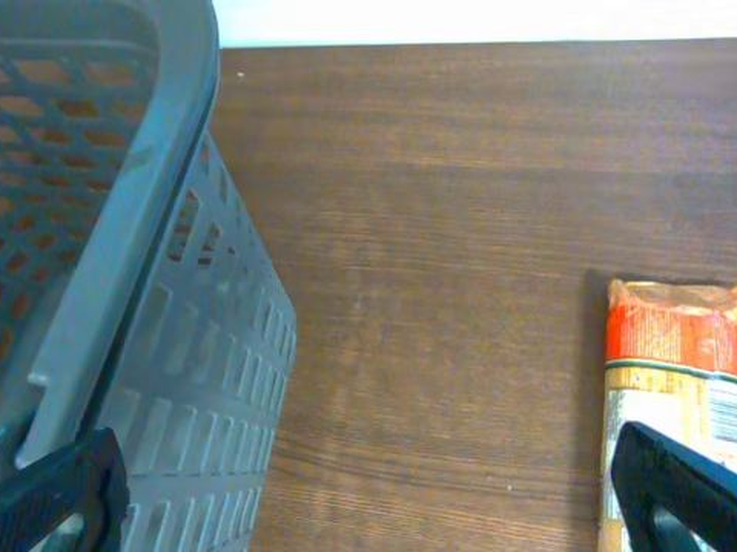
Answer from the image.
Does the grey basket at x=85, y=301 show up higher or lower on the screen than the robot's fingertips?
higher
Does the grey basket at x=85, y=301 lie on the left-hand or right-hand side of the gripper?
left
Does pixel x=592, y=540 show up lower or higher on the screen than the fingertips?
lower
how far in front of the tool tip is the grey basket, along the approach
36 mm
